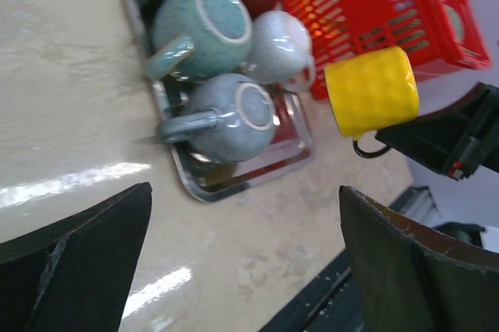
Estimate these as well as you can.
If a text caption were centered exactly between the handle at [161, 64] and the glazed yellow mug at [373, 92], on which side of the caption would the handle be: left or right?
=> left
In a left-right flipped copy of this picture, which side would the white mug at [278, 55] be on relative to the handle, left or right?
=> left
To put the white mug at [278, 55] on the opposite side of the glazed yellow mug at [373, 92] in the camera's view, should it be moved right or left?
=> right
